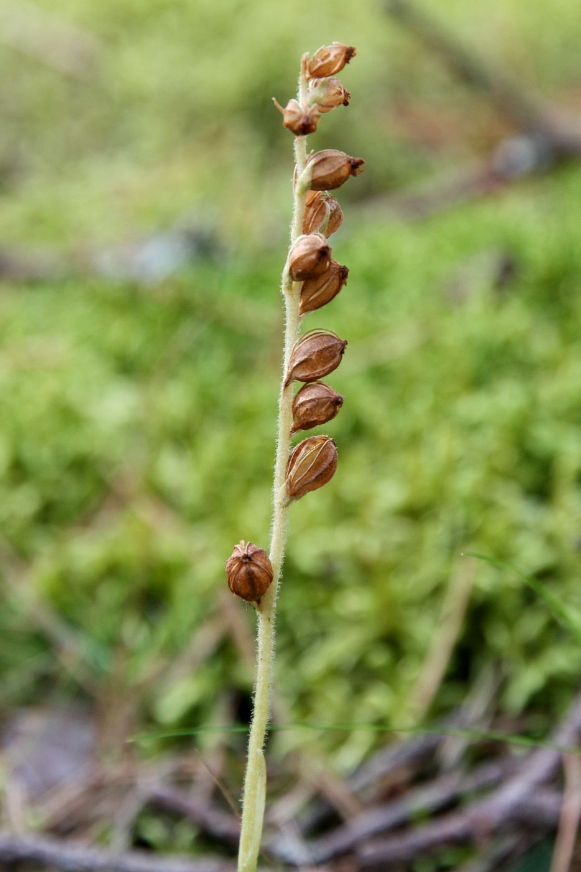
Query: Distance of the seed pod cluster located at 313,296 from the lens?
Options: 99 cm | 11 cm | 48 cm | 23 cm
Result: 11 cm
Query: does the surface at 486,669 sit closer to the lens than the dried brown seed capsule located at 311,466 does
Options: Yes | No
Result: No
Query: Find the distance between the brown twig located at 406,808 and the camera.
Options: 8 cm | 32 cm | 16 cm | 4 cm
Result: 16 cm
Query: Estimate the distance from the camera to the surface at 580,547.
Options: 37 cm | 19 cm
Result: 19 cm
